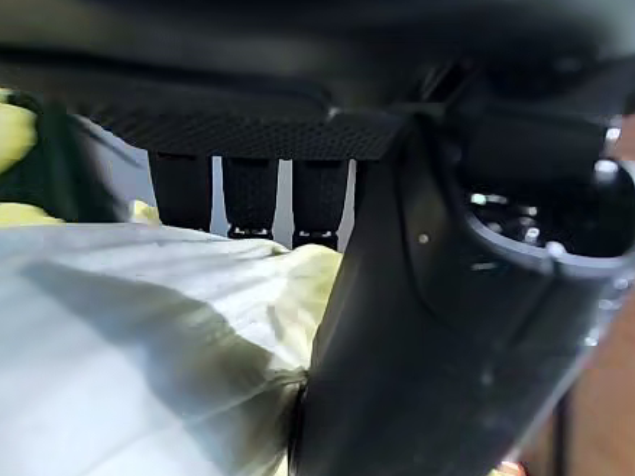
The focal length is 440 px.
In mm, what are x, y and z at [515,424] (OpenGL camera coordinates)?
(29, -27, -64)

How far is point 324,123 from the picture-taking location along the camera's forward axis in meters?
0.070

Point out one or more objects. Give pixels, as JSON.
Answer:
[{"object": "pale stalk", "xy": [29, 397]}]

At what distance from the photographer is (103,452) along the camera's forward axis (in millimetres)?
72

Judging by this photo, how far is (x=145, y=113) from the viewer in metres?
0.069

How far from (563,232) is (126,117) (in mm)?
65

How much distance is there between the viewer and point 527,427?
0.065 metres

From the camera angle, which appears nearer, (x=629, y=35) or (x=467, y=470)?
(x=629, y=35)

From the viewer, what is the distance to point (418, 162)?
2.09 inches

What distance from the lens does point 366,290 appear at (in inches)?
2.47

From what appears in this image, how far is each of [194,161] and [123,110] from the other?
6.3cm

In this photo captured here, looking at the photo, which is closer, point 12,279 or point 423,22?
point 423,22

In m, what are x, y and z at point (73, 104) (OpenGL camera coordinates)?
(-0.034, 0.018, -0.061)

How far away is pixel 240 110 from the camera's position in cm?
6.2

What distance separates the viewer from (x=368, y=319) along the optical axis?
63mm

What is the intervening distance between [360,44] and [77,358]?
0.230 feet

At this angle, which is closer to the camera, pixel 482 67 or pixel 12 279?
pixel 482 67

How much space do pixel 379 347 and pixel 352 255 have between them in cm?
1.4
